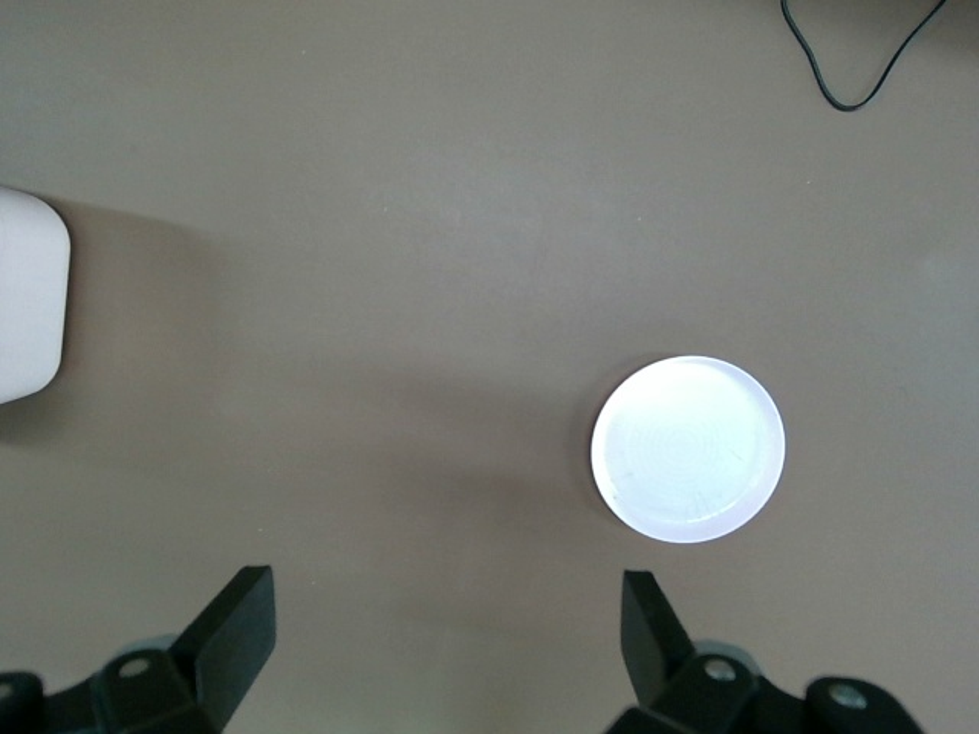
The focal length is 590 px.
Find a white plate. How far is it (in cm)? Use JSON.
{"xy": [689, 447], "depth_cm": 58.7}
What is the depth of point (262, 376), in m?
0.594
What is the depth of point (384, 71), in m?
0.551
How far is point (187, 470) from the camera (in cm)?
60.9
